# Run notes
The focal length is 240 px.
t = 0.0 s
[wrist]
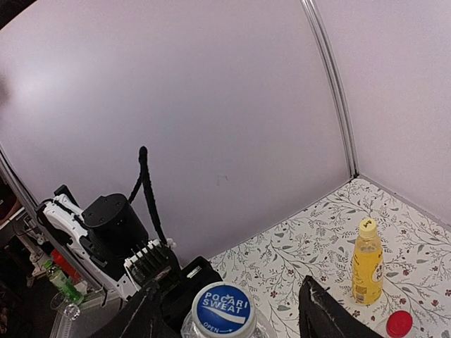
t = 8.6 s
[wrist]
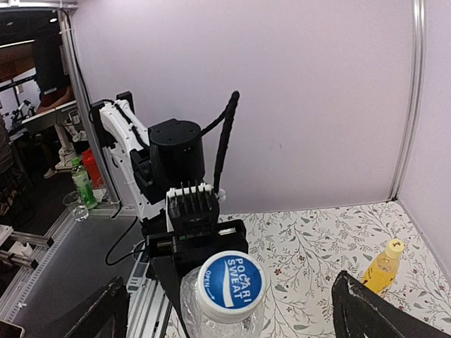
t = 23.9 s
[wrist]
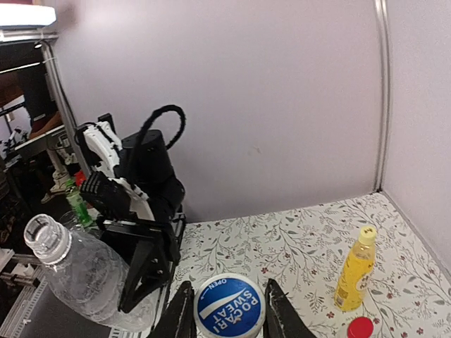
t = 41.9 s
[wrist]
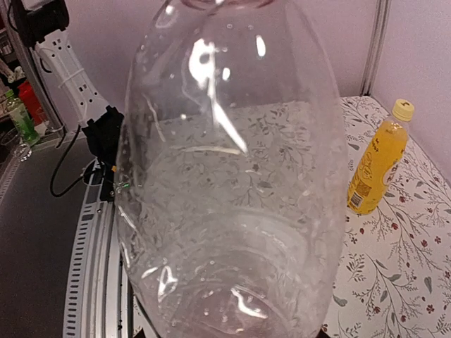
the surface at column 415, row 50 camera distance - 449 mm
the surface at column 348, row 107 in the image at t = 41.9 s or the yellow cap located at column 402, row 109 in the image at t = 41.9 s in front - The yellow cap located at column 402, row 109 in the image at t = 41.9 s
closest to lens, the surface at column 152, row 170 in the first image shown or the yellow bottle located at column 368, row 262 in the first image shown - The yellow bottle located at column 368, row 262 in the first image shown
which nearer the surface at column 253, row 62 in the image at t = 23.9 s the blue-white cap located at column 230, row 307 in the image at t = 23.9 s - The blue-white cap located at column 230, row 307 in the image at t = 23.9 s
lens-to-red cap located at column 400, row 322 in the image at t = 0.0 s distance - 179 mm
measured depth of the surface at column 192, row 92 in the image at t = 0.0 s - 612 mm
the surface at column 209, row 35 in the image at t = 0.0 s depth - 570 mm
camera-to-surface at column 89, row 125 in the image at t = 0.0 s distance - 571 mm
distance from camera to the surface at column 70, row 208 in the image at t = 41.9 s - 452 mm
